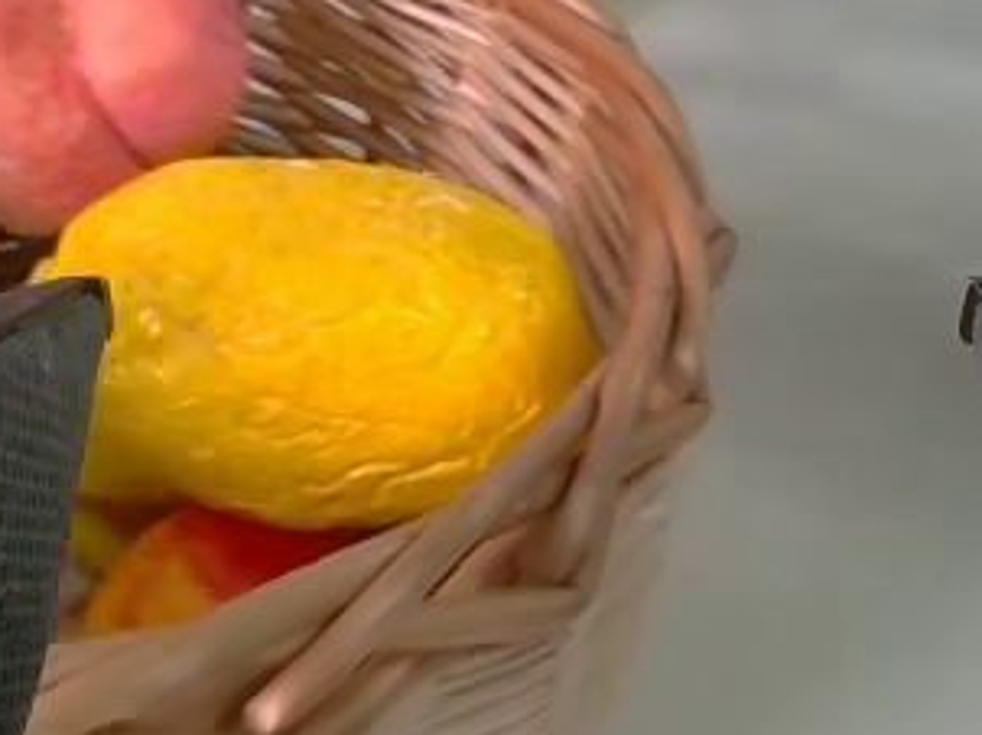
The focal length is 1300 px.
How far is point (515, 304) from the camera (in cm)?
16.5
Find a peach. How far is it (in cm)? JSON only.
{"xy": [66, 14], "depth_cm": 21.5}
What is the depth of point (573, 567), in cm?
12.7
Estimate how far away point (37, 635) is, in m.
0.087
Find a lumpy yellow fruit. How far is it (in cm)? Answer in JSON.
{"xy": [339, 333], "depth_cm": 16.3}
